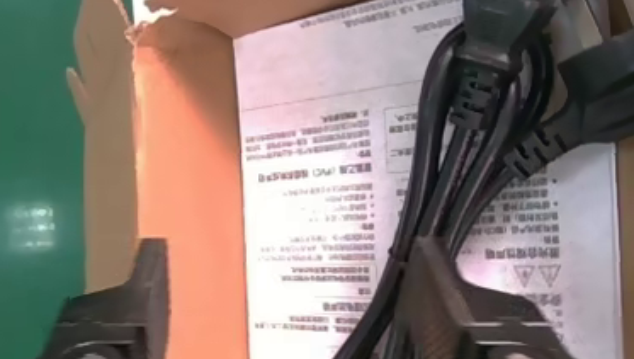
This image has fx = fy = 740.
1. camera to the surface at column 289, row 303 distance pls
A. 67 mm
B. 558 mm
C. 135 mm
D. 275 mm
D.
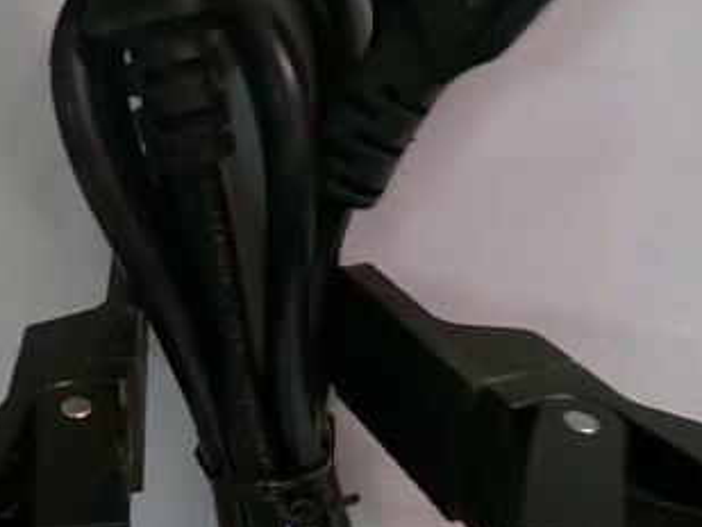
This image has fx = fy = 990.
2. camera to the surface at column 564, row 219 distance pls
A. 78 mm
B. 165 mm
B.
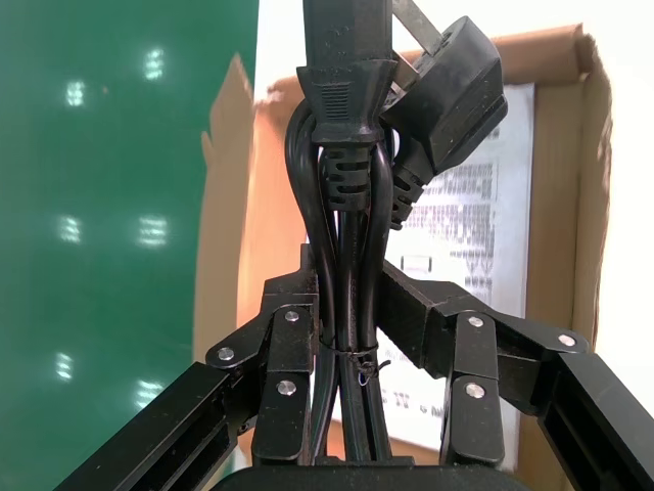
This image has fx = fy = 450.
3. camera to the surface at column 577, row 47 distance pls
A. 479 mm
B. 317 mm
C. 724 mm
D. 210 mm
D.
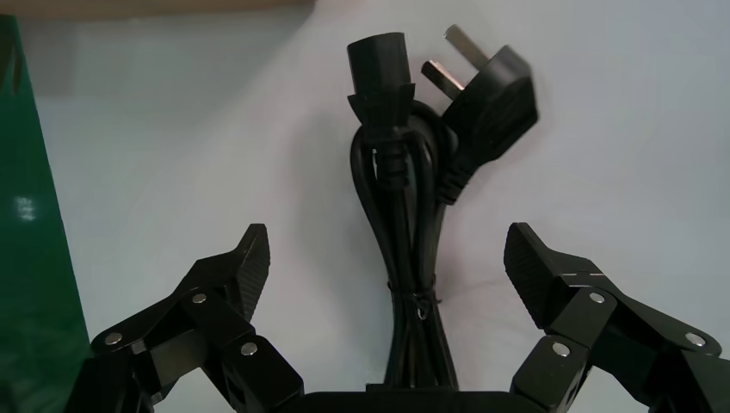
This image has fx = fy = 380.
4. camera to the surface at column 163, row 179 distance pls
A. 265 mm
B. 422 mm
A.
